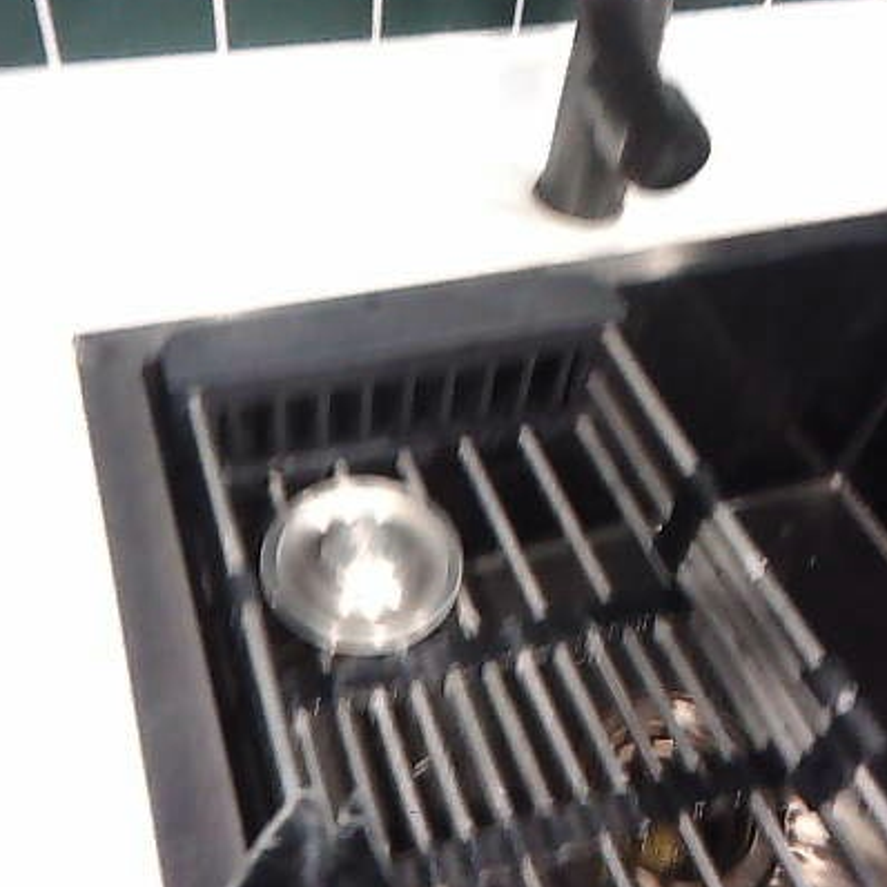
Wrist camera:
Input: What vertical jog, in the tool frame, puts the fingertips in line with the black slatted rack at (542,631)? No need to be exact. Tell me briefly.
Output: Move 204 mm down.
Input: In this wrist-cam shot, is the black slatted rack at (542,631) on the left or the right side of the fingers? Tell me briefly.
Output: Should be right.
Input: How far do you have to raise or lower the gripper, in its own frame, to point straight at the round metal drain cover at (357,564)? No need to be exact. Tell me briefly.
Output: Shift 178 mm down.
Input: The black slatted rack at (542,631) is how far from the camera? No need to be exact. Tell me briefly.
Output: Roughly 431 mm.
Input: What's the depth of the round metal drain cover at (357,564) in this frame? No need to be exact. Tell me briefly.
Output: Its depth is about 429 mm.
